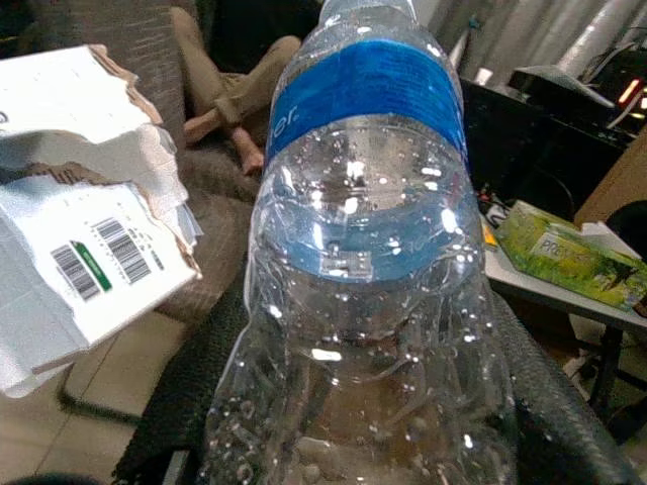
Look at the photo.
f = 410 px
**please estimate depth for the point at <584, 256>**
~22.9 inches.

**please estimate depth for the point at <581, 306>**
~23.0 inches.

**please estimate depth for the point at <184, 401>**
~2.5 inches.

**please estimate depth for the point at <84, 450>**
~34.4 inches.

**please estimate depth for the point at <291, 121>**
~3.6 inches.

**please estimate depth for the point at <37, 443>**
~33.5 inches.

